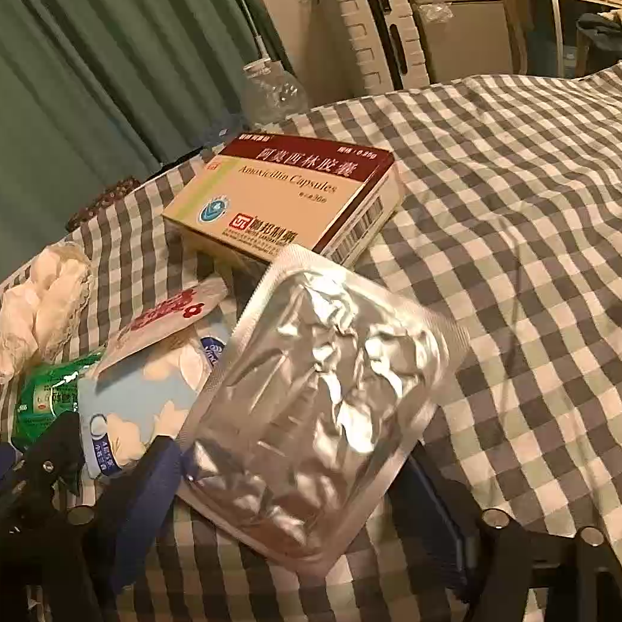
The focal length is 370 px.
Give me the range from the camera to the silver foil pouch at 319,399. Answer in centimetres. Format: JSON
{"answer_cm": 10.5}
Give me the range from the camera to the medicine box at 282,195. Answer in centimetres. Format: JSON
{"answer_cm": 14.9}
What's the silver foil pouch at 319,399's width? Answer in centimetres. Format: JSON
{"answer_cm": 6.5}
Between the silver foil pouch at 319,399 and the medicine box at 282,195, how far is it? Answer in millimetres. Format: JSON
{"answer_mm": 92}
